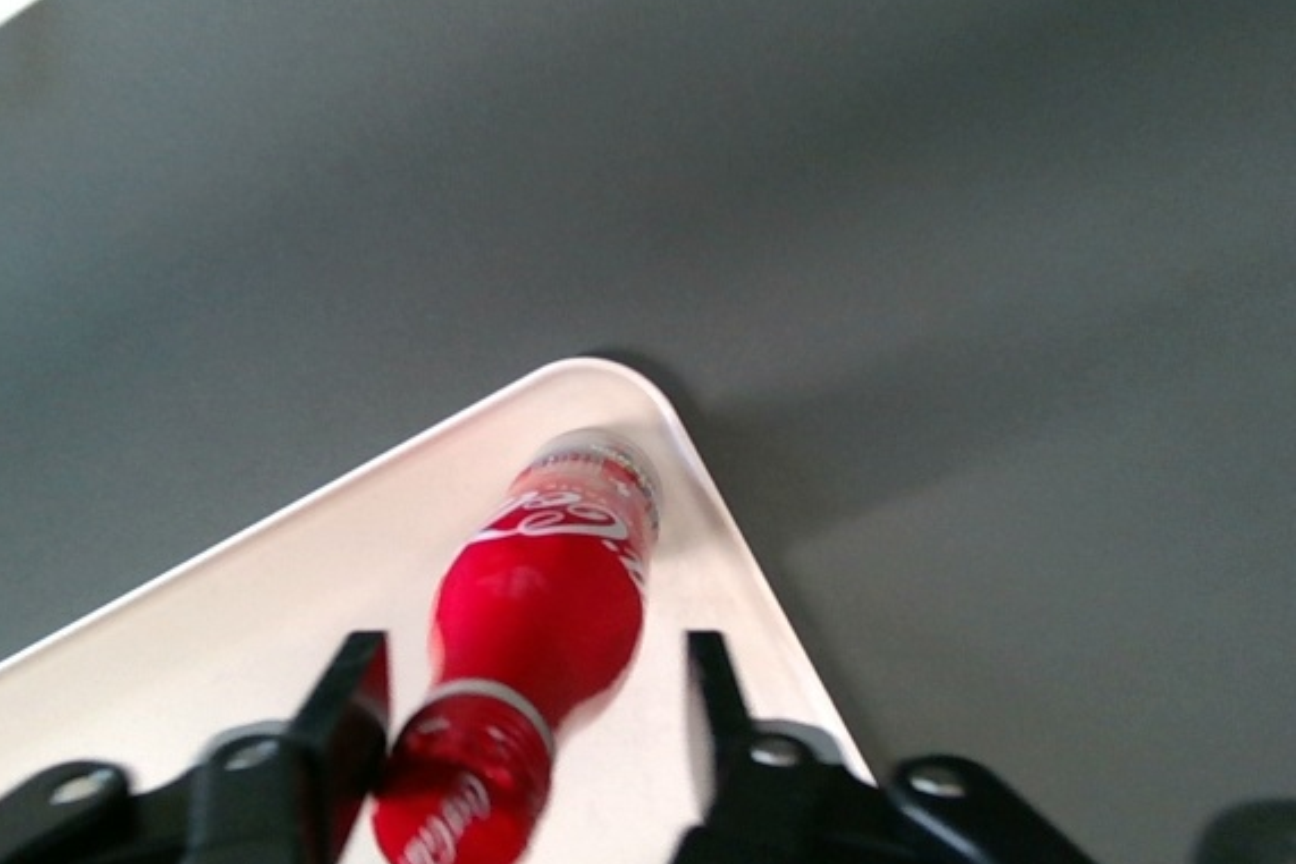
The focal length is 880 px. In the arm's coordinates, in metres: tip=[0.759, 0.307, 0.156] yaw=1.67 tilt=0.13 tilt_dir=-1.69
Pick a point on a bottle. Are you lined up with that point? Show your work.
Bottle: pixel (536, 617)
Going straight down, the gripper lands at: (525, 673)
Offset right in the image ≈ 0.000 m
Offset up in the image ≈ 0.005 m
Image right, in the arm's axes = (cos(yaw), sin(yaw)) = (cos(1.67), sin(1.67)) = (-0.099, 0.995)
Image up, in the arm's axes = (-sin(yaw), cos(yaw)) = (-0.995, -0.099)
Move = offset right · image right + offset up · image up = 0.000 · (-0.099, 0.995) + 0.005 · (-0.995, -0.099) = (-0.005, 0.000) m
Target = tip + move = (0.759, 0.307) + (-0.005, 0.000) = (0.754, 0.307) m
Distance to move = √((-0.005)² + 0.000²) = 0.005 m
Lined up (within 0.02 m)? 0.005 < 0.02, so yes
